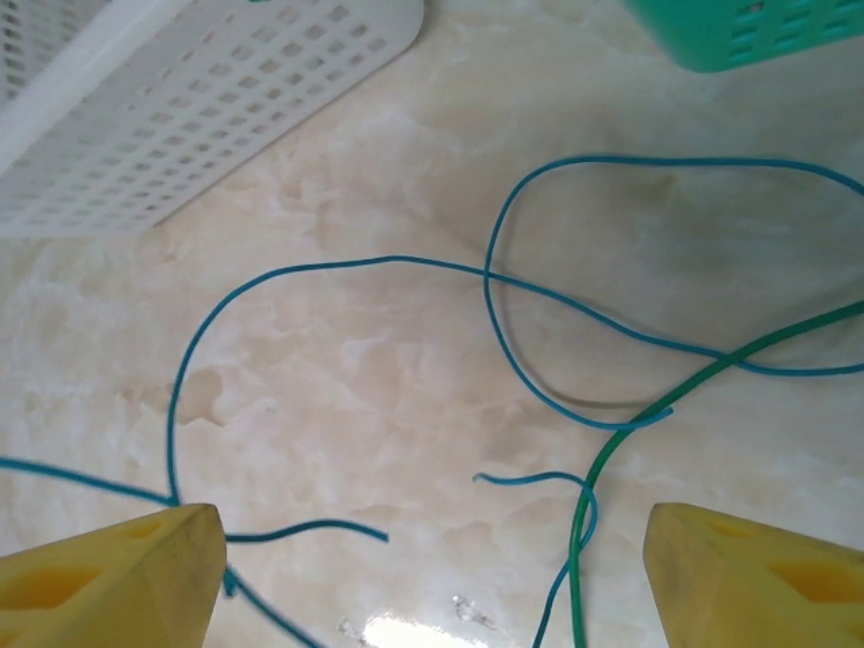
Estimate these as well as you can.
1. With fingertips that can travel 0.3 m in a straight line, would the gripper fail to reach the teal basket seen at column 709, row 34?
no
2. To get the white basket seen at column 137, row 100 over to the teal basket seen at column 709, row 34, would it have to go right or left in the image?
right
